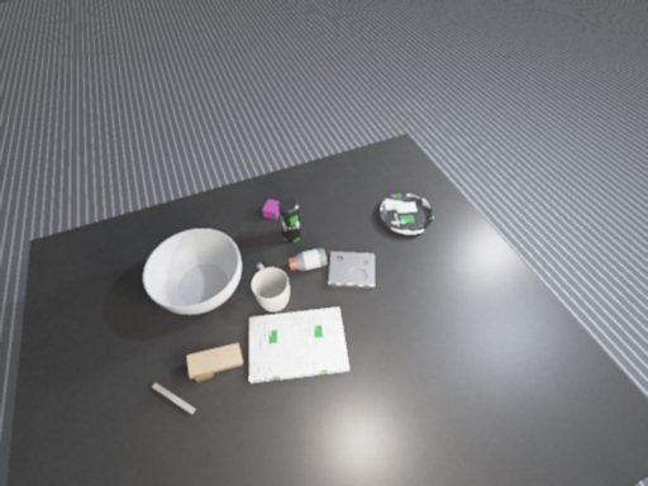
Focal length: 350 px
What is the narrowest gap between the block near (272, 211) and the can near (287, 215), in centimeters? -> 5
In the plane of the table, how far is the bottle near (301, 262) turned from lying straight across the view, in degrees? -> 15
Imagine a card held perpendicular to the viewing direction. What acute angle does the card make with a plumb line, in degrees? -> 54
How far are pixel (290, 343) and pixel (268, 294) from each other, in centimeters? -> 15
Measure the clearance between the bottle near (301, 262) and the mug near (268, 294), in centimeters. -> 5
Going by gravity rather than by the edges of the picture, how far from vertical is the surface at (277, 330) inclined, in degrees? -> 90
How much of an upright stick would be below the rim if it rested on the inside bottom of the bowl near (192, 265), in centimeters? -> 9
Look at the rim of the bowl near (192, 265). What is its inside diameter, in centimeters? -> 22
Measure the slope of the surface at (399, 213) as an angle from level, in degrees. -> 0
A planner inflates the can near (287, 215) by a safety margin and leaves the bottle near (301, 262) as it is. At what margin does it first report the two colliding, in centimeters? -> 6
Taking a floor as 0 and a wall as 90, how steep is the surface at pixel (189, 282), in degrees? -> 0
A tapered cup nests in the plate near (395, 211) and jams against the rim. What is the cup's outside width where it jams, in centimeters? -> 15
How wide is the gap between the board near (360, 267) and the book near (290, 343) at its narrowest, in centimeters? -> 7
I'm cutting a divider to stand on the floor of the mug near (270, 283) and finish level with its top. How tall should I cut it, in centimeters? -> 8
